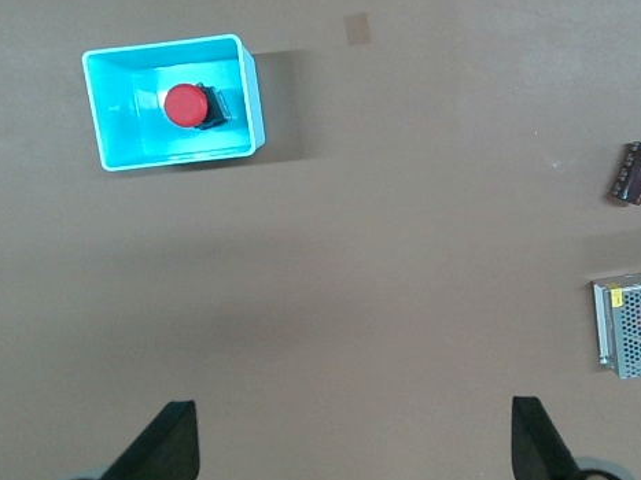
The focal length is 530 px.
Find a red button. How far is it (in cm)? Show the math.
Location: (187, 107)
Opposite edges: (164, 105), (207, 105)
Span in the image = 207 − 164 = 43 px
Actual span ≈ 3.8 cm
Distance = focal length × actual span ÷ span in the image = 530 × 3.8 ÷ 43 = 46.8 cm
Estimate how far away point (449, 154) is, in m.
0.555
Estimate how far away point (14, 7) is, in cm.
53.3
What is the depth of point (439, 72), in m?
0.543
